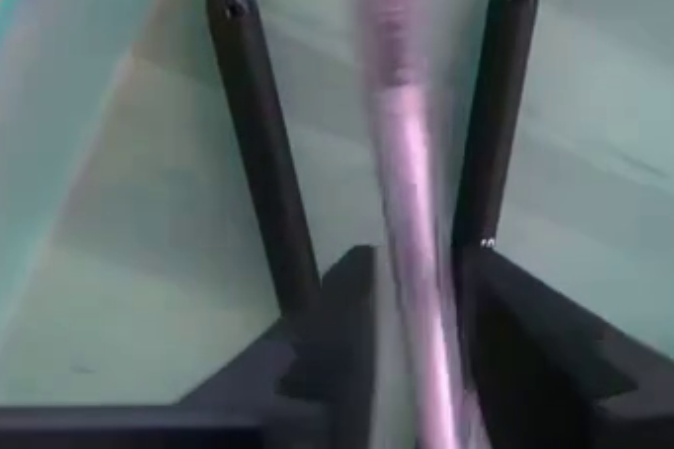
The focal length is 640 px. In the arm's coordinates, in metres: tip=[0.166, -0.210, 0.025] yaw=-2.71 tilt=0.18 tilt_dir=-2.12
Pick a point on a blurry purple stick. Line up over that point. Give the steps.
Blurry purple stick: pixel (402, 141)
Where the gripper would land: (390, 207)
Offset right in the image ≈ 0.002 m
Offset up in the image ≈ 0.014 m
Image right, in the arm's axes = (cos(yaw), sin(yaw)) = (cos(-2.71), sin(-2.71)) = (-0.908, -0.418)
Image up, in the arm's axes = (-sin(yaw), cos(yaw)) = (0.418, -0.908)
Move = offset right · image right + offset up · image up = 0.002 · (-0.908, -0.418) + 0.014 · (0.418, -0.908) = (0.004, -0.014) m
Goal = tip + move = (0.166, -0.210) + (0.004, -0.014) = (0.170, -0.224) m
Length of the move = √(0.004² + (-0.014)²) = 0.015 m
Lined up to begin with (within 0.02 m)? 0.015 < 0.02, so yes
